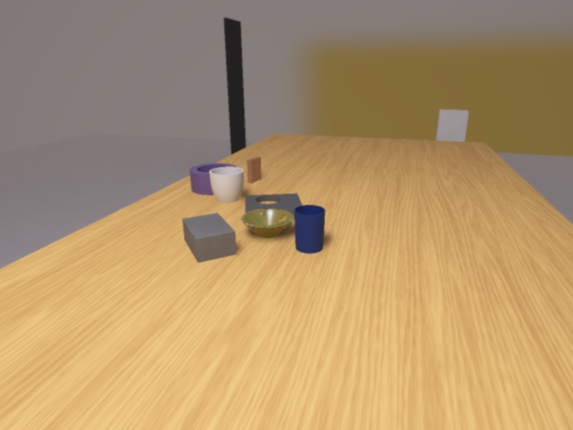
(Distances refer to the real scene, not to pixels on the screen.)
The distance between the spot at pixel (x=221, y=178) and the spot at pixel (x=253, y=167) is 17cm.
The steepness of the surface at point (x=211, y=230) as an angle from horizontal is 1°.
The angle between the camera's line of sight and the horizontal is 21°.
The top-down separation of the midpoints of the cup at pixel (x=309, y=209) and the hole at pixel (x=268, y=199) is 21cm.
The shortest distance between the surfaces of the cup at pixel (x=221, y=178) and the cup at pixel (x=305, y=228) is 23cm.
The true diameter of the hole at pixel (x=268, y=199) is 5cm.
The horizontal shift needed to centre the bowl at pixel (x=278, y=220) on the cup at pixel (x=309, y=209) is 9cm.
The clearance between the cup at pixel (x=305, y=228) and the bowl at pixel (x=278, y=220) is 2cm.
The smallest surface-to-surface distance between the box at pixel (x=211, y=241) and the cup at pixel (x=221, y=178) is 15cm.
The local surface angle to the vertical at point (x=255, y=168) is 0°.
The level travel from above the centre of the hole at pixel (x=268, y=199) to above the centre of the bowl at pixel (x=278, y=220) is 15cm.
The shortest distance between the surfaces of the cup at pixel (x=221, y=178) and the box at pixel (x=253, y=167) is 9cm.
